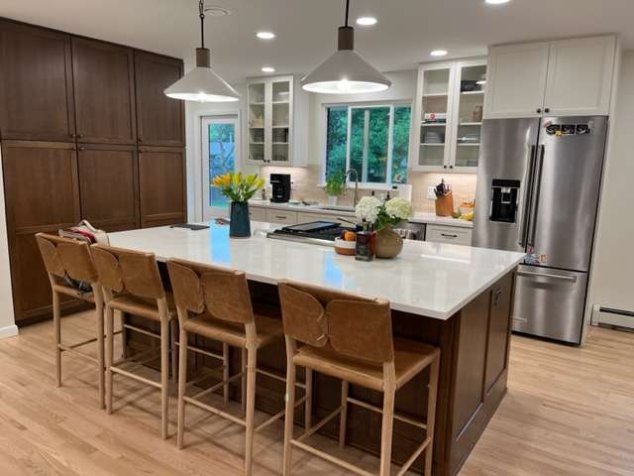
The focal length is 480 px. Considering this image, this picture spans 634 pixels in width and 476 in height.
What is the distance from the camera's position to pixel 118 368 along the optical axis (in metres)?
2.96

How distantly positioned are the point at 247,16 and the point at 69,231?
1.94 metres

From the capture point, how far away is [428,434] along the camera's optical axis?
2090mm

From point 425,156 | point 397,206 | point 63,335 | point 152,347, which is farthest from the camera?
point 425,156

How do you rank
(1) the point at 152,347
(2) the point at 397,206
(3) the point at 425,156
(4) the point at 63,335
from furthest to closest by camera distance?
(3) the point at 425,156 > (4) the point at 63,335 > (1) the point at 152,347 > (2) the point at 397,206

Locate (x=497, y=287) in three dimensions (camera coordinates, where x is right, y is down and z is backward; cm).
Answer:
(97, 26, -255)

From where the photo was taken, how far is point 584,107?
145 inches

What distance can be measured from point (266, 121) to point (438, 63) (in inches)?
88.0

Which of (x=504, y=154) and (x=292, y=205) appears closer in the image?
(x=504, y=154)

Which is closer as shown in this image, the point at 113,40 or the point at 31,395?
the point at 31,395

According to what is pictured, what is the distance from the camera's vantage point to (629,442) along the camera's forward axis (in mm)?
2564

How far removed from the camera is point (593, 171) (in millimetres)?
3664

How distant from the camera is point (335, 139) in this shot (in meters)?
5.99

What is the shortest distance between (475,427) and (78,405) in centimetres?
225

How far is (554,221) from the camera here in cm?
386

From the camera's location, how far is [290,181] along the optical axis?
6176 millimetres

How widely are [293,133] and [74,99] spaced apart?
2.48m

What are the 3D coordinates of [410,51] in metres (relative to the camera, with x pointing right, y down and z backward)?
(0.85, -1.70, -4.35)

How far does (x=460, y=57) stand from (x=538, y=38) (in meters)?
0.85

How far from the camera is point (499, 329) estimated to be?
2732mm

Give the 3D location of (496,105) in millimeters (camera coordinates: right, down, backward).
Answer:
(1518, -1117, -4023)

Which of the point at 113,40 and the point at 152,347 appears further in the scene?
the point at 113,40

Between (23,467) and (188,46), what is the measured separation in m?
3.56
